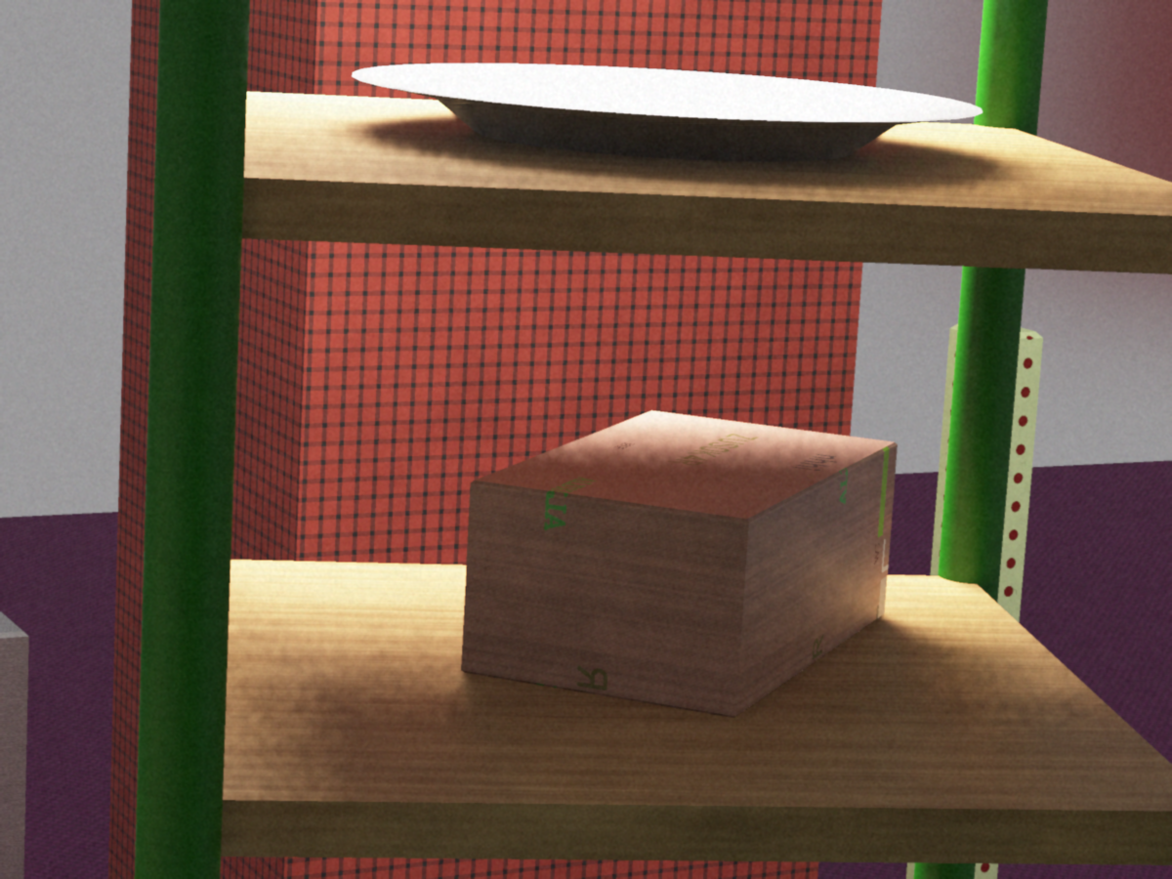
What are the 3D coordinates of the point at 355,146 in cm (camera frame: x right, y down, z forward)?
(-6.1, -7.8, 78.9)

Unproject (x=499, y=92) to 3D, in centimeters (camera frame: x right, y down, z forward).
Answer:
(-2.6, -10.3, 89.0)

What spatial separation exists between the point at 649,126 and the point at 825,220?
0.283 ft

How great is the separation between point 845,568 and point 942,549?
0.361ft

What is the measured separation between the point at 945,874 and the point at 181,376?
42.0 cm

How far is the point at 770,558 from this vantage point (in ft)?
2.732

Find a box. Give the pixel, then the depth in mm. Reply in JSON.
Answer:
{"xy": [677, 560], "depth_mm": 822}

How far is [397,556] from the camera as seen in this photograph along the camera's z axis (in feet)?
6.557

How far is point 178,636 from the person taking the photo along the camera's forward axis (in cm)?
70.8

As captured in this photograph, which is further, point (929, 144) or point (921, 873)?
point (921, 873)

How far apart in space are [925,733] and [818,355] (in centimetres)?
131.0

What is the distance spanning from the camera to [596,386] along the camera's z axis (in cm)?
204.2

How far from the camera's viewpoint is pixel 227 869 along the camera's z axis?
2106 mm

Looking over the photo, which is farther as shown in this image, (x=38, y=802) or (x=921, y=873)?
(x=38, y=802)

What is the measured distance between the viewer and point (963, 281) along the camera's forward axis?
987mm

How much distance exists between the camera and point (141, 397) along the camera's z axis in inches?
88.09

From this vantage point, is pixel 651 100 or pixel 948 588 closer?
pixel 651 100

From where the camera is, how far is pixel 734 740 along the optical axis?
802 millimetres
